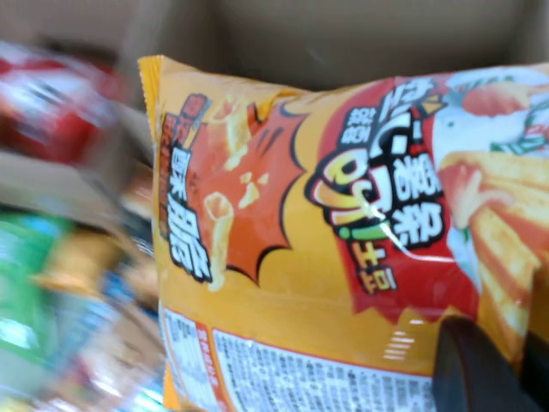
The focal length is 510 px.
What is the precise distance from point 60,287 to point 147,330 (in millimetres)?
116

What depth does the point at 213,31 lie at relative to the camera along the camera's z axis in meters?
0.474

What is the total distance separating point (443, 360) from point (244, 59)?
0.478m

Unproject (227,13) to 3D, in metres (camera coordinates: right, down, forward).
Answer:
(-0.036, -0.183, 0.478)

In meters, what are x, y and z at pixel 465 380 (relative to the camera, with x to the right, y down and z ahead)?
(0.034, 0.029, 0.089)

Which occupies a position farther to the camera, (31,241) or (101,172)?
(31,241)

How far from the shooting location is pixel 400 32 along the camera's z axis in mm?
448

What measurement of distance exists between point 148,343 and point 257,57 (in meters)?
0.302

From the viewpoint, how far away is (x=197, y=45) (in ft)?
1.475

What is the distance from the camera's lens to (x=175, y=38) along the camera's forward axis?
0.411 metres

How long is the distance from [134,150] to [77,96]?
8.2 centimetres

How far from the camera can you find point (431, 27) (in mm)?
434

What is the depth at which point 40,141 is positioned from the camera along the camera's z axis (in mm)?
450

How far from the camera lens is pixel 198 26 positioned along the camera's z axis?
1.458 feet

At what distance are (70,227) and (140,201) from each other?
4.62 inches

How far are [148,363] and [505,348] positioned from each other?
0.362 metres

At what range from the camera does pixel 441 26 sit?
42.8 centimetres

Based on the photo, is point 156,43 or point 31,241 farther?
point 31,241

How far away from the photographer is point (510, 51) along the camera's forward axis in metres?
0.423

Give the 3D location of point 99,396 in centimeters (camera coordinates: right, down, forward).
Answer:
(-13.7, 15.1, 42.8)
